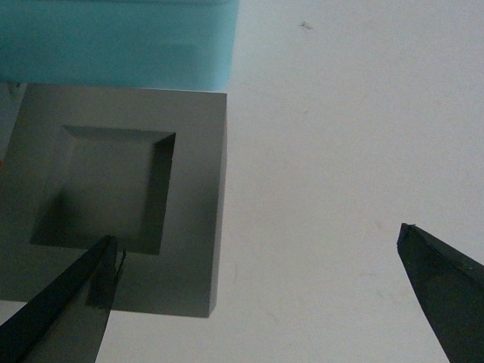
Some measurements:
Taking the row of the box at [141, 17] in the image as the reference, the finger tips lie below it.
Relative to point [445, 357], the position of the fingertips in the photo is higher.
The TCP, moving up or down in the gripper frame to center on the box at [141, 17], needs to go 4.6 centimetres up.
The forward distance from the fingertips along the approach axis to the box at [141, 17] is 10.5 centimetres.
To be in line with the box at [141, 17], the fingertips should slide 4.4 centimetres left.
